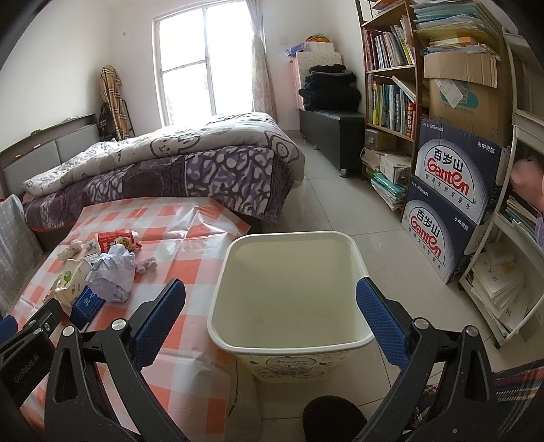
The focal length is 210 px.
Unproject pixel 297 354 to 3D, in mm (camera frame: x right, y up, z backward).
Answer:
(28, -148, -202)

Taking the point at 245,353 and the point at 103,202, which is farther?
the point at 103,202

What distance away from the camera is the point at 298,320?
0.452m

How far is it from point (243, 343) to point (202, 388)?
18.0cm

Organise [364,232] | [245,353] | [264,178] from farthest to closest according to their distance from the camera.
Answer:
[364,232] > [264,178] > [245,353]

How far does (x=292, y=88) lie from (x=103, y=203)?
2.357 meters

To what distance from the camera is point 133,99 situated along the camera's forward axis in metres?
2.051

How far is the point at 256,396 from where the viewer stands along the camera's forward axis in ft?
1.086

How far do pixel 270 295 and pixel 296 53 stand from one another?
2.126 metres

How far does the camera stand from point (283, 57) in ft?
6.309

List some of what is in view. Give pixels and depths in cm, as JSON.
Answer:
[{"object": "tiled floor", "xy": [340, 211], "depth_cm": 94.9}, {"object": "cream plastic bin", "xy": [217, 326], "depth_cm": 24.9}, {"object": "wooden bookshelf", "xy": [390, 71], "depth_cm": 66.3}]

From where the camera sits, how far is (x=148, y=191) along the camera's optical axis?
611 millimetres

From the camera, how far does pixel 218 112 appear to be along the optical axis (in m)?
2.397

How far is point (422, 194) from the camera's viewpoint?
0.627m

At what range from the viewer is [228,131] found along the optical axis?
648mm

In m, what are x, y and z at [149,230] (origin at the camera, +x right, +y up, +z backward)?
(-0.289, -0.018, -0.433)

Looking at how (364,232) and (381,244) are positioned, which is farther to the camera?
(364,232)

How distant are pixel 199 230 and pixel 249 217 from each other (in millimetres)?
264
